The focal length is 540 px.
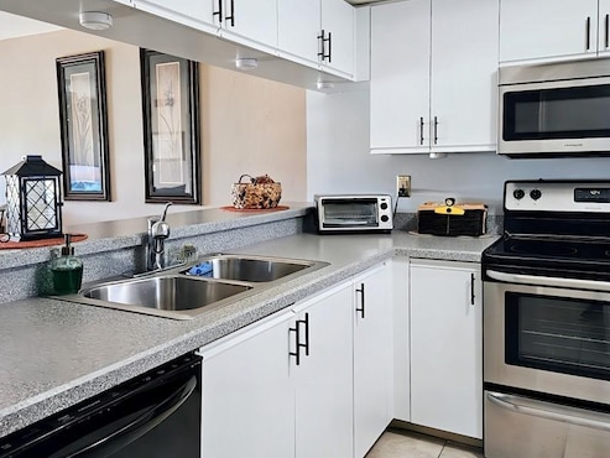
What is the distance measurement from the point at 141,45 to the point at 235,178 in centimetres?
206

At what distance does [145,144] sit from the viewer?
176 inches

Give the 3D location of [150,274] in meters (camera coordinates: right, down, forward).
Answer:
(-0.55, 0.16, 1.92)

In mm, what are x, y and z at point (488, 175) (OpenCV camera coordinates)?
(997, -294, 2966)

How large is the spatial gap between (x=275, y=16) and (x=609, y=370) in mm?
1968

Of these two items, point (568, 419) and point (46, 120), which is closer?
point (568, 419)

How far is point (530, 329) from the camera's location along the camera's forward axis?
91.4 inches

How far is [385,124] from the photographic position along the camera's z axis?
2933 millimetres

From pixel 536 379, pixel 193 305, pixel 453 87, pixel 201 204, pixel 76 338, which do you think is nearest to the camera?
pixel 76 338

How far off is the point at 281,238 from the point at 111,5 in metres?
1.56

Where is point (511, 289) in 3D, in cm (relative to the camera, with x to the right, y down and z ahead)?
(87, 25, 231)

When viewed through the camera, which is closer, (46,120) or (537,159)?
(537,159)

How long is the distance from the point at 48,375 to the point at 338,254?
4.92 feet

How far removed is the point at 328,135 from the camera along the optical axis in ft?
11.3

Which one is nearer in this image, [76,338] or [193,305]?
[76,338]

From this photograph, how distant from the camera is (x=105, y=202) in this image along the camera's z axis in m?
4.82

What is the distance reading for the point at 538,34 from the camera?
2.53 m

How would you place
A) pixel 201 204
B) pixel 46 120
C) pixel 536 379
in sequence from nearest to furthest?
pixel 536 379 → pixel 201 204 → pixel 46 120

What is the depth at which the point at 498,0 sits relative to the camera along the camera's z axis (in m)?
2.60

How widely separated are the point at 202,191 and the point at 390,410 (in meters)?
2.35

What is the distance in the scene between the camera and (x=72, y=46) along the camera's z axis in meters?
4.89

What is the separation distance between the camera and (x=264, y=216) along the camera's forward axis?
2.69 m

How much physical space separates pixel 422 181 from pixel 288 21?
4.18 ft
